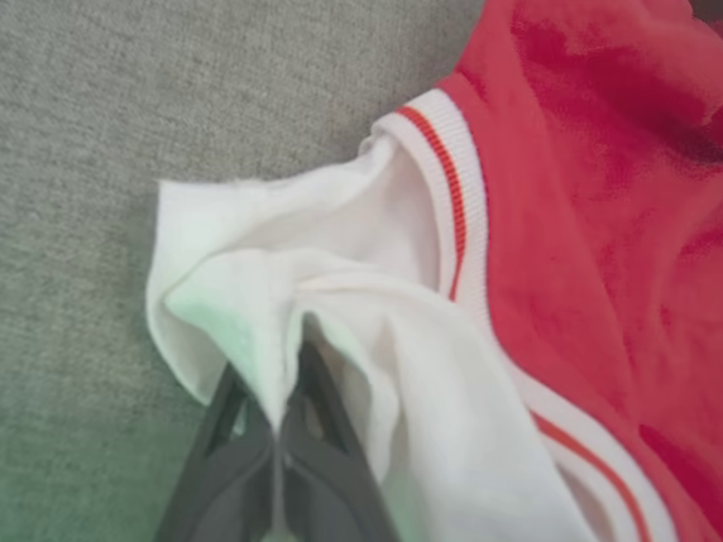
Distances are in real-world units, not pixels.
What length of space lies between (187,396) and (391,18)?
0.340 feet

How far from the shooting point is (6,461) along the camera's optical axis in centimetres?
8.6

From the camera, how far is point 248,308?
0.287 ft

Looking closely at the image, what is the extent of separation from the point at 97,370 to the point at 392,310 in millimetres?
48

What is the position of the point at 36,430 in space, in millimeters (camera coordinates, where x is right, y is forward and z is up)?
(-49, 89, -24)

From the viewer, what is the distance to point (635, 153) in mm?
169

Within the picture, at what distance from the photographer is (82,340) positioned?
3.74 inches

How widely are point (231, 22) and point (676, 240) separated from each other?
12.2 cm

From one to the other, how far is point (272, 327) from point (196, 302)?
1.4 cm

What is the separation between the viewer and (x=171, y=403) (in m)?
0.10

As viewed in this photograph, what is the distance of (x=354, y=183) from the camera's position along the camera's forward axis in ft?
0.38

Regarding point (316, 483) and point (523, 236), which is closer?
point (316, 483)

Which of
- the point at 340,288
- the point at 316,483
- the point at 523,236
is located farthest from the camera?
the point at 523,236

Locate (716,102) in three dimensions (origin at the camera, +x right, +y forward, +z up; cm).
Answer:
(8.8, 16.5, 4.2)

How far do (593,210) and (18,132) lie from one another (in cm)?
12.9

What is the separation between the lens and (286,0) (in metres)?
0.14

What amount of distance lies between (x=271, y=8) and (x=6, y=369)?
0.09m

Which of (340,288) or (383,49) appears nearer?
(340,288)

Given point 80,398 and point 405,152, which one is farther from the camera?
point 405,152

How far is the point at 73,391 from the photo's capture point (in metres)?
0.09

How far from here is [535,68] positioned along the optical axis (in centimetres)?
15.2

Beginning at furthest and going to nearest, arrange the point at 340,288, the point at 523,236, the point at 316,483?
the point at 523,236, the point at 340,288, the point at 316,483

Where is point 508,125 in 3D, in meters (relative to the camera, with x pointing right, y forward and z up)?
(0.030, 0.134, 0.031)
